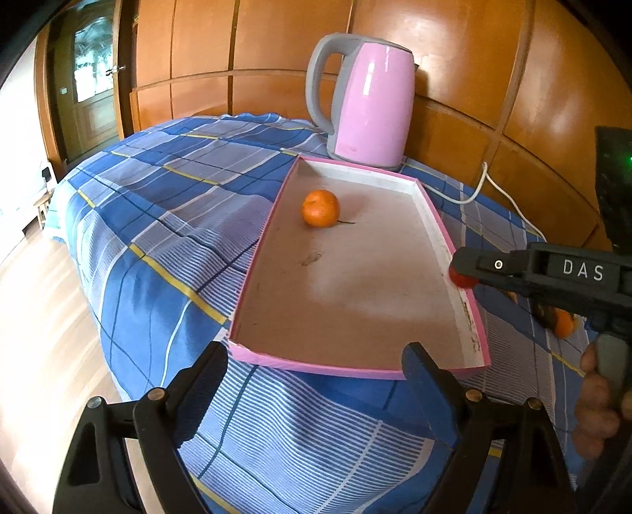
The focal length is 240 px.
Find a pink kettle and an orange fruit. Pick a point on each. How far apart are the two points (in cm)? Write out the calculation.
Pink kettle: pixel (369, 105), depth ≈ 30.5 cm
Orange fruit: pixel (320, 208), depth ≈ 23.7 cm
Difference in the image plane ≈ 21.6 cm
Depth difference = 30.5 - 23.7 = 6.8 cm
Total distance = √(difference in the image plane² + depth difference²) = √(21.6² + 6.8²) = 22.6 cm
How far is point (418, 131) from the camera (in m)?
0.45
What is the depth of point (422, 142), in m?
0.46
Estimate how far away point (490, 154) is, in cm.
38.9
